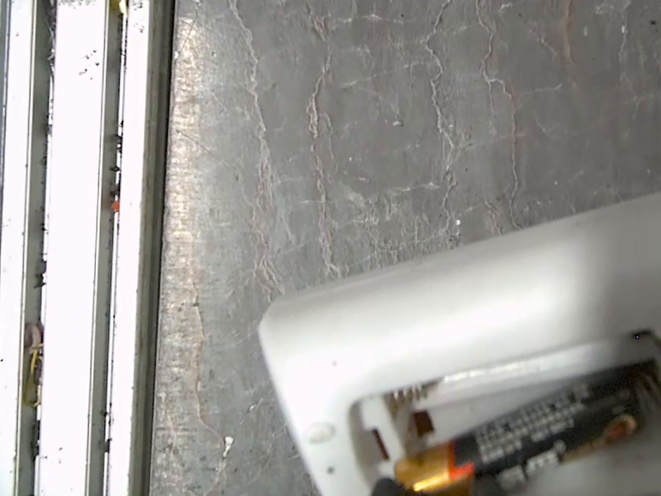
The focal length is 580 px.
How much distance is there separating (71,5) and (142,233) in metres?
0.099

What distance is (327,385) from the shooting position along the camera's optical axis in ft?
0.328

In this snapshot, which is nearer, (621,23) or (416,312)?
(416,312)

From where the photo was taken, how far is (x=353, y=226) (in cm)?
27.1

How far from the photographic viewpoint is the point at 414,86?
10.24 inches

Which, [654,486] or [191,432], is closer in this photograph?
[654,486]

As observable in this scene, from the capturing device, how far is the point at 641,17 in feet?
0.804

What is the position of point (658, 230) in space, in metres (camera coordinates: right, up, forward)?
(0.050, 0.002, 0.080)

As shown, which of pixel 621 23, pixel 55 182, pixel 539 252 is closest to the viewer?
pixel 539 252

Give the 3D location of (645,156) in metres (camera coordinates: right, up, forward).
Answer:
(0.153, 0.041, 0.254)

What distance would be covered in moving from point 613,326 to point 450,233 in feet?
0.606

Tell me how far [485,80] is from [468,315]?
193mm

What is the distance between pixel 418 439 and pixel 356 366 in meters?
0.018

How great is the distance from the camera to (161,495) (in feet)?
0.968

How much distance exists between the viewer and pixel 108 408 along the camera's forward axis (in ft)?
0.967

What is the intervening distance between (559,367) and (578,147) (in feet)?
0.637

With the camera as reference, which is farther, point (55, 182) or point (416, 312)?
point (55, 182)

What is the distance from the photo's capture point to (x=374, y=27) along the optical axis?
0.258 meters

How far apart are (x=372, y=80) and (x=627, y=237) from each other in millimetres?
195

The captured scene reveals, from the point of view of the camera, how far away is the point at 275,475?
0.950 ft

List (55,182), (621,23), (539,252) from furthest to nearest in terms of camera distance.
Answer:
(55,182) → (621,23) → (539,252)

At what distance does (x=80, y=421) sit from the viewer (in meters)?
0.293

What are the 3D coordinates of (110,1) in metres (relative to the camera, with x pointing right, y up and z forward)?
(-0.095, 0.104, 0.269)
